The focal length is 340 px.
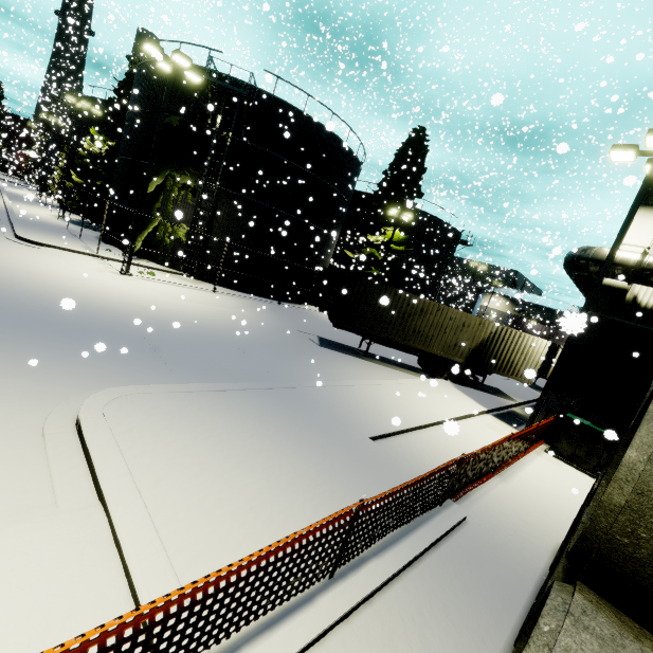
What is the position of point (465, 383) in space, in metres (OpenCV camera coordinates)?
(6.97, 2.90, 17.08)

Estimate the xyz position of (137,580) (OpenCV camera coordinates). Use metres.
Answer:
(-1.83, 2.45, 3.22)

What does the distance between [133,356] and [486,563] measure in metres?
8.63

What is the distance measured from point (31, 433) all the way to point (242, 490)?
3241 mm

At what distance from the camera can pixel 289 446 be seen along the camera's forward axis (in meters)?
6.43

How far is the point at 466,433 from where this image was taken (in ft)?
35.9

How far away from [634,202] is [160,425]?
559 inches

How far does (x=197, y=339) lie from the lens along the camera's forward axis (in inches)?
449

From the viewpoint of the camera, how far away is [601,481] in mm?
3808

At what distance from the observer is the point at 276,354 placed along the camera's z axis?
1279 centimetres

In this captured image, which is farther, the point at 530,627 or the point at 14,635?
the point at 530,627

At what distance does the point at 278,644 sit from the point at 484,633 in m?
2.71

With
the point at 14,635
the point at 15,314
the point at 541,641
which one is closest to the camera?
the point at 541,641

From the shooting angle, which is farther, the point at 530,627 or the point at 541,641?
the point at 530,627

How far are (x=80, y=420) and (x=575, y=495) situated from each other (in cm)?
1153

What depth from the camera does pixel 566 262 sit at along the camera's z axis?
492 inches

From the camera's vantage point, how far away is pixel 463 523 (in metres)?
6.17

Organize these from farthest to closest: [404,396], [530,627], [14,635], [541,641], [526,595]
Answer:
[404,396] → [526,595] → [530,627] → [14,635] → [541,641]

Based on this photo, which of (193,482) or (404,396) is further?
(404,396)

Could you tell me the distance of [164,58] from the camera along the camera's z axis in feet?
50.6

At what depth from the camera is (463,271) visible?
7800 cm

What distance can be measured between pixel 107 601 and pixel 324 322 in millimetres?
20777

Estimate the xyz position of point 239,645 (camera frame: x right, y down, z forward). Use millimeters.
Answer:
(-781, 2867, 3010)
